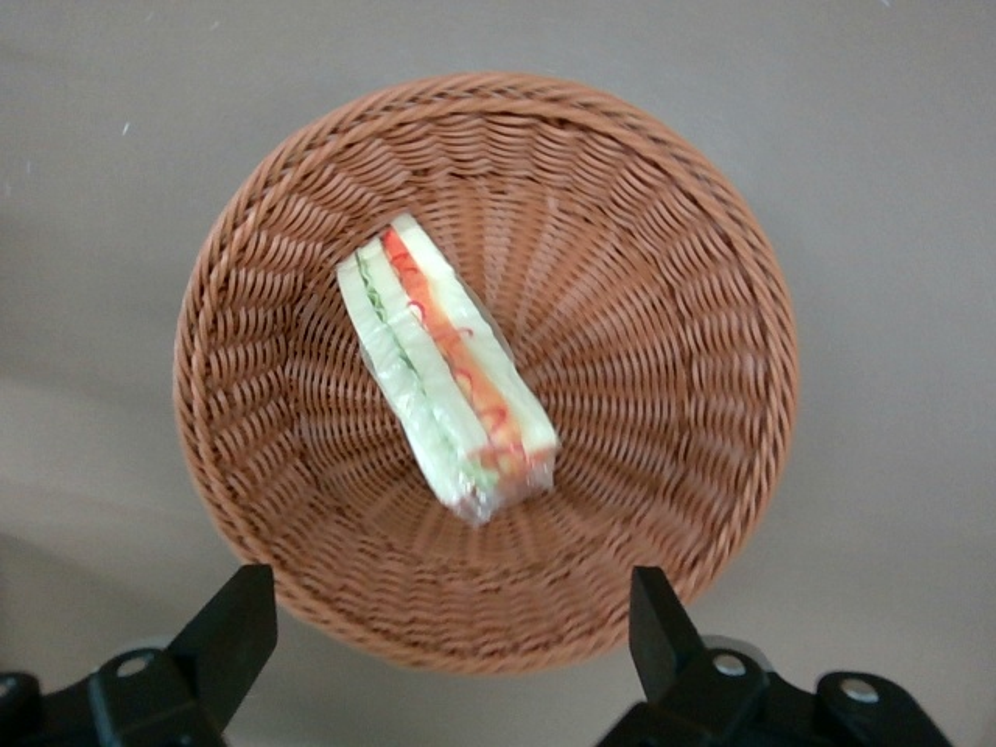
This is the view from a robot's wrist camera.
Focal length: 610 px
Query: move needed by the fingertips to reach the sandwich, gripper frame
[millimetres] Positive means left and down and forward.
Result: +10, -43, +77
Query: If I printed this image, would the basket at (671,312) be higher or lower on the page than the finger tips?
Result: higher
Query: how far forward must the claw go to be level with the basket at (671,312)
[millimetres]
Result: 166
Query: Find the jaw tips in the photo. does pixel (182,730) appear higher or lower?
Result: lower
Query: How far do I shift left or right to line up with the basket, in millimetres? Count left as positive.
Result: -102
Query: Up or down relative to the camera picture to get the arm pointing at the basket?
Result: up
